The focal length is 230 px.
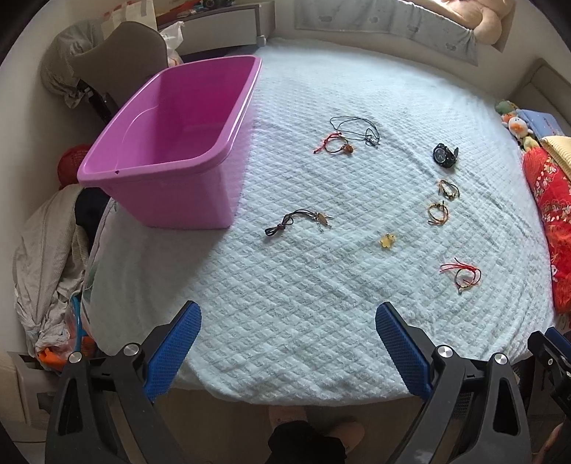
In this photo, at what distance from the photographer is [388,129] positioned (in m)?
0.505

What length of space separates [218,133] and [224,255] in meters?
0.322

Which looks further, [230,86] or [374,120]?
[374,120]

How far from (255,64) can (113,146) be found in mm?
293

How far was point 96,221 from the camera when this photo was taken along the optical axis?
20.99 inches

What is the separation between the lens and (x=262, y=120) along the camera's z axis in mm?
514

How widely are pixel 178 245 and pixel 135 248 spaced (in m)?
0.095

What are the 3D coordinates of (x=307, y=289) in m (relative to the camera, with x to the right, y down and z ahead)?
(0.032, 0.085, 0.327)

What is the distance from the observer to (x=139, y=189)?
9.86 inches

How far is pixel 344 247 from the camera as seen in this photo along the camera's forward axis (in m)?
0.357

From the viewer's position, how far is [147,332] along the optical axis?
28.7cm

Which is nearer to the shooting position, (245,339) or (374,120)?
(245,339)

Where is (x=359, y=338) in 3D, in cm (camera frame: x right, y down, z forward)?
(10.8, 15.5, 29.0)

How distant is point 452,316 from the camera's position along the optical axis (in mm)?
297

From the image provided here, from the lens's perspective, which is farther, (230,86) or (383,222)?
(230,86)

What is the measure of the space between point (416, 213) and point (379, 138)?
0.709ft

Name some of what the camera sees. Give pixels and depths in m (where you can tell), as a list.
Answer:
- small yellow flower-shaped charm (387, 240): 0.364 m
- brown bead (349, 150): 0.463 m
- red floral quilt (557, 230)
- black wristwatch (445, 155): 0.438 m
- empty magenta plastic storage bin (171, 142): 0.471 m
- dark braided bracelet (449, 189)

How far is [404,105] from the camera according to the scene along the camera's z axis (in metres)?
0.588
